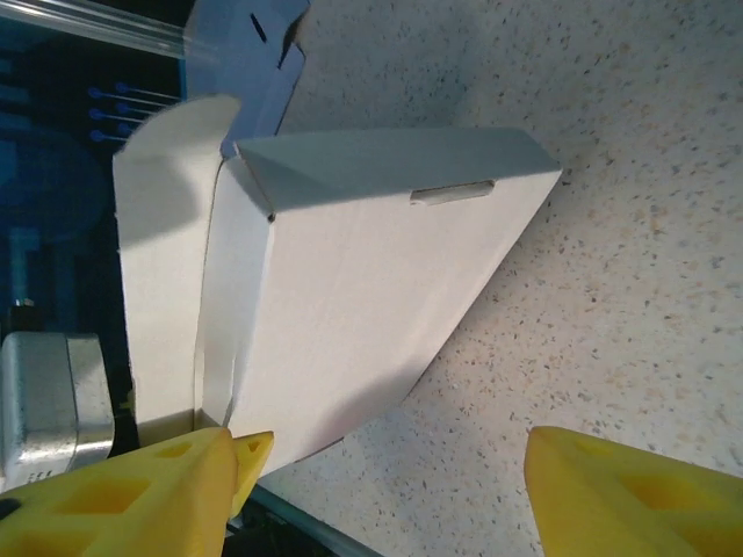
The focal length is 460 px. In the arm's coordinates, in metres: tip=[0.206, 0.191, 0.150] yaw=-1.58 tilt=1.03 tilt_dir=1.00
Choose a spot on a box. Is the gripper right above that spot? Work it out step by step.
Box: pixel (359, 291)
Where the gripper would land: (678, 373)
Gap right in the picture ~ -0.054 m
Gap up in the picture ~ 0.034 m
Picture right, in the arm's axes = (cos(yaw), sin(yaw)) = (cos(-1.58), sin(-1.58)) = (-0.009, -1.000)
Picture up, in the arm's axes = (-sin(yaw), cos(yaw)) = (1.000, -0.009)
Move = gap right * picture right + gap up * picture up = -0.054 * (-0.009, -1.000) + 0.034 * (1.000, -0.009) = (0.034, 0.054) m
New position = tip + move = (0.206, 0.191) + (0.034, 0.054) = (0.240, 0.245) m
Distance to move = sqrt(0.034**2 + 0.054**2) = 0.064 m
Lined up (within 0.02 m)? 0.064 >= 0.02, so no
